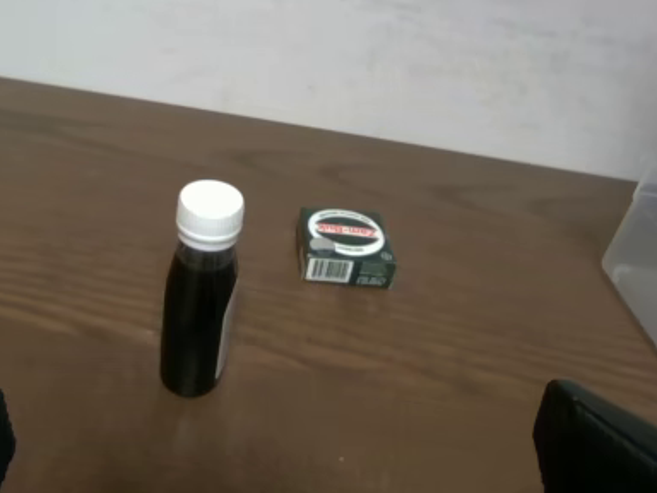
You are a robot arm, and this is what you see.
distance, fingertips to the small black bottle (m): 0.164
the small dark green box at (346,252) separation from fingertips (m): 0.291
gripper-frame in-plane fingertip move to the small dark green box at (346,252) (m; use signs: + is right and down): (0.059, 0.116)
